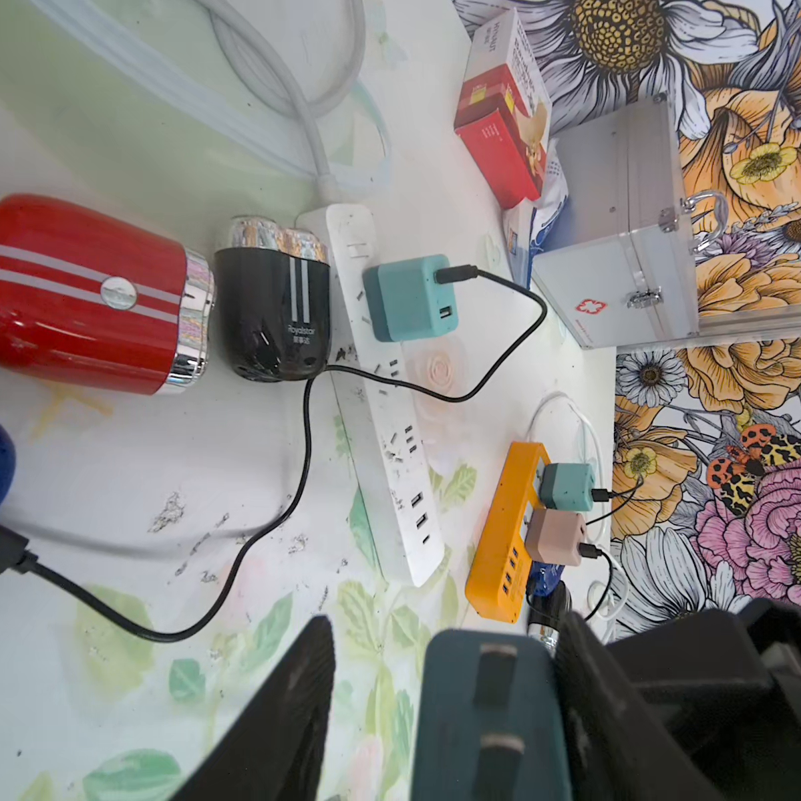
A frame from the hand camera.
First claim: the orange power strip located at (500,534) is nearer the camera than the teal charger. Second claim: the teal charger is nearer the camera than the orange power strip located at (500,534). Which is false, the second claim or the first claim?
the first claim
If the teal charger and the orange power strip located at (500,534) swapped places, would the teal charger end up farther from the camera than it is now?
yes
Suppose you tipped the photo onto its side so its top edge faced right. Which of the orange power strip located at (500,534) or the teal charger would sit nearer the right edge?
the teal charger
